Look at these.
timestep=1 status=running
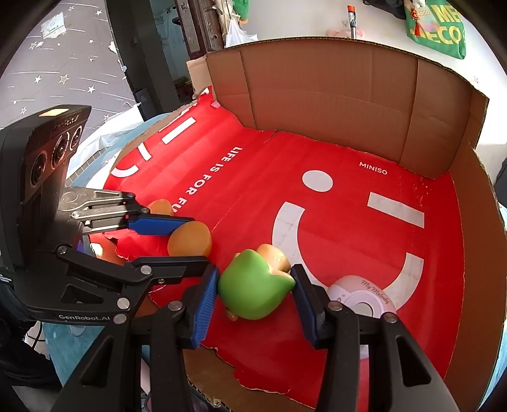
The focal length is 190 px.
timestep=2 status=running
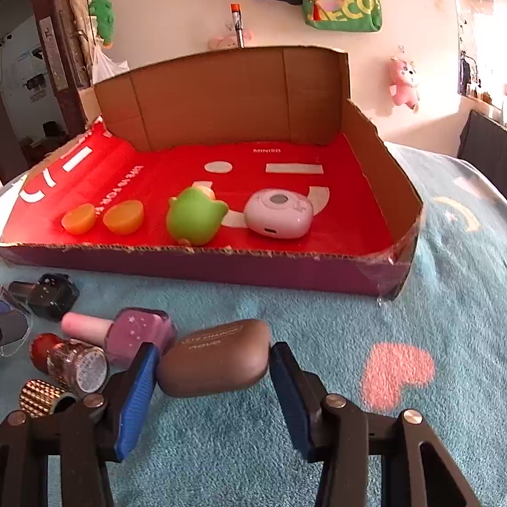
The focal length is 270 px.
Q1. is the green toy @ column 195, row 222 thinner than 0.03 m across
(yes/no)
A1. no

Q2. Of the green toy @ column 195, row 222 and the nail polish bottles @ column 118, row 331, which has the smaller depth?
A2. nail polish bottles

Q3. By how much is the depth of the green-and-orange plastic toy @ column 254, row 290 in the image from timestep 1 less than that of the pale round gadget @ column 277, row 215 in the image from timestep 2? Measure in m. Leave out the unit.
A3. 0.084

